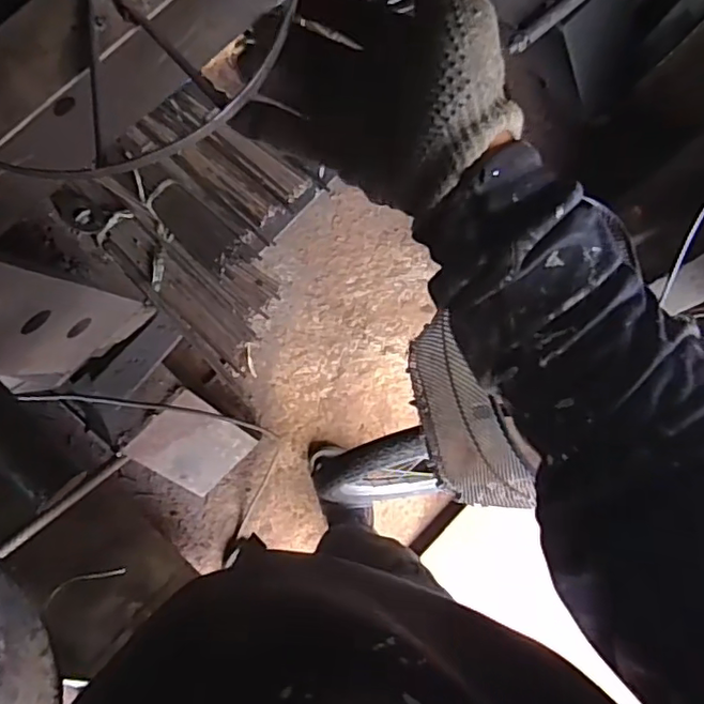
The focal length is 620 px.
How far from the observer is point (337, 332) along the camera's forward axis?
1.31m

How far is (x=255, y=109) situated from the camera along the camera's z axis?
359mm

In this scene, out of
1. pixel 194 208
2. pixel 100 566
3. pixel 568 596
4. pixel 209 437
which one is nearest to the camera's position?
pixel 568 596

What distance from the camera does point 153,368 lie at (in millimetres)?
1026

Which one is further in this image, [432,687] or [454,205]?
[454,205]

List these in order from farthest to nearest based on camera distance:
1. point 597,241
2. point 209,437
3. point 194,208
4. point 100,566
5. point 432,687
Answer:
point 209,437, point 100,566, point 194,208, point 597,241, point 432,687

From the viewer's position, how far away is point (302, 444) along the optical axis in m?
1.30

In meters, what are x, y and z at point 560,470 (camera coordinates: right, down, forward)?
(0.106, 0.060, 0.321)

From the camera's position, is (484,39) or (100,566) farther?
(100,566)

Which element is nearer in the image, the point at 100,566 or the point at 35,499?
the point at 35,499

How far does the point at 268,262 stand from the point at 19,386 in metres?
0.56

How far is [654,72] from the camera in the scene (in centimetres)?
115.0

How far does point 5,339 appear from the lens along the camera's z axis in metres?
0.54

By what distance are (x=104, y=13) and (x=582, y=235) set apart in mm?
278

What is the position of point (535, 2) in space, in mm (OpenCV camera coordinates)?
(268, -512, 892)

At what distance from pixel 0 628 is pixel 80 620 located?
1.535 ft

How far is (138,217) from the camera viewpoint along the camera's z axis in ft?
2.86

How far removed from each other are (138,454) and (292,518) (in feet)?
1.25

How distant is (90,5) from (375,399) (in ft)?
3.41

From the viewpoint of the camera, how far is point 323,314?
51.39 inches

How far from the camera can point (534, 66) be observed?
1282 mm

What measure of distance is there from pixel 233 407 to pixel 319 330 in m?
0.24

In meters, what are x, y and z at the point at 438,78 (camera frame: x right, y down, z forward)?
(0.040, -0.130, 0.289)
